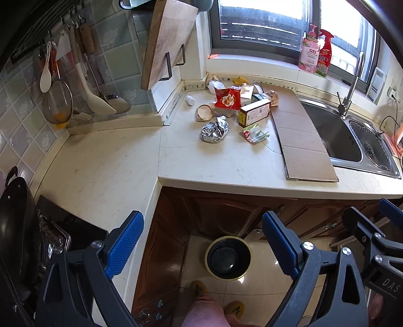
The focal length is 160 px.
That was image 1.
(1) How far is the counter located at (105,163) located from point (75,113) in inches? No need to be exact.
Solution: 9 in
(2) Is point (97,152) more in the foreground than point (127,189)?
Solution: No
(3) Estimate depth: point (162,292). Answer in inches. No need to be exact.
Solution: 17 in
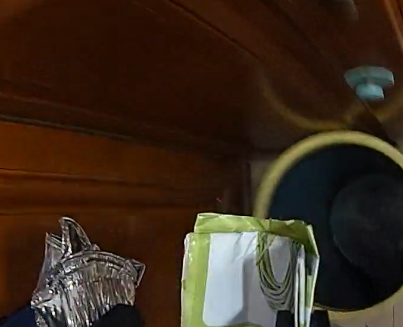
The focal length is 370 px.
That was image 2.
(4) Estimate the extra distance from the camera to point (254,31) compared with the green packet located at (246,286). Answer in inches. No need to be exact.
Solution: 3 in
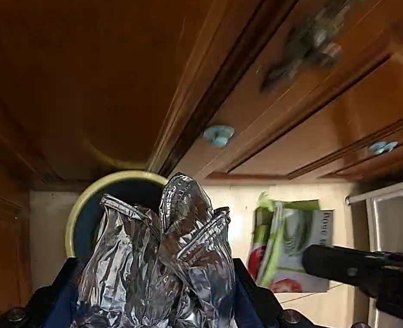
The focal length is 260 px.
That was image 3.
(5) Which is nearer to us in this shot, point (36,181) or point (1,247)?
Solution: Point (1,247)
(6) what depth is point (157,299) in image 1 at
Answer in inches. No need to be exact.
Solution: 15 in
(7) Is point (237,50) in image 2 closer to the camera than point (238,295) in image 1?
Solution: Yes
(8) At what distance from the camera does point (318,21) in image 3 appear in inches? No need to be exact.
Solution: 6 in
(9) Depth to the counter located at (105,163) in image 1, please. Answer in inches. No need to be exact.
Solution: 15 in
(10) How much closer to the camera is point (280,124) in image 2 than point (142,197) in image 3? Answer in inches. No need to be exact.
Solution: 4 in
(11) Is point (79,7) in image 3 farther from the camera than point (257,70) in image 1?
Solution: No
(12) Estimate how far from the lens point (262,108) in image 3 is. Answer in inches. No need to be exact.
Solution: 11 in
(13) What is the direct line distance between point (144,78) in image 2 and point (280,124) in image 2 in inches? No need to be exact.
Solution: 8 in
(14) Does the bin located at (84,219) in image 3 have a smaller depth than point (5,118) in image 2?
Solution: No
